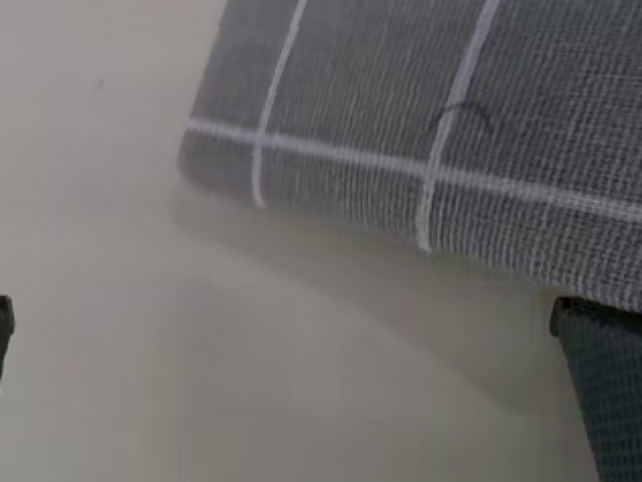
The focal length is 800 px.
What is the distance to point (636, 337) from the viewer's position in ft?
0.286

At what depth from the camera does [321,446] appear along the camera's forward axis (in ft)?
0.395

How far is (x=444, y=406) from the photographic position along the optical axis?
11.1cm

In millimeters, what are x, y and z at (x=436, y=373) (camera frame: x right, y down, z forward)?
(16, 18, 114)

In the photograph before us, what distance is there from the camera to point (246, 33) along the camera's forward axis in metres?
0.141

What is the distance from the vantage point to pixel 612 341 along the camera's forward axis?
9.1 cm

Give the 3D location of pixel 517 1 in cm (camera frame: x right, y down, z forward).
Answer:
(2.5, -3.1, 10.7)

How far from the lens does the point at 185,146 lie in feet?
0.486

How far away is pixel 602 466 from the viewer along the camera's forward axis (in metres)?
0.092

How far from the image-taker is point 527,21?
10.5cm

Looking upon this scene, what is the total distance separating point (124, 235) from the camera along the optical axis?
16.1cm

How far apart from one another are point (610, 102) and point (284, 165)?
1.96 inches

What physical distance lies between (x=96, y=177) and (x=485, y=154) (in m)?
0.100

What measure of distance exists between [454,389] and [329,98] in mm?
47

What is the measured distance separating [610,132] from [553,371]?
0.101 feet

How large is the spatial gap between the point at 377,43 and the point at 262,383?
2.20 inches

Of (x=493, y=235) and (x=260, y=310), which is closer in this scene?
(x=493, y=235)

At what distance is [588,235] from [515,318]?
0.78 inches

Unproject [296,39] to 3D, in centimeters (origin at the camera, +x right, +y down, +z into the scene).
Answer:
(-0.4, -3.3, 13.1)
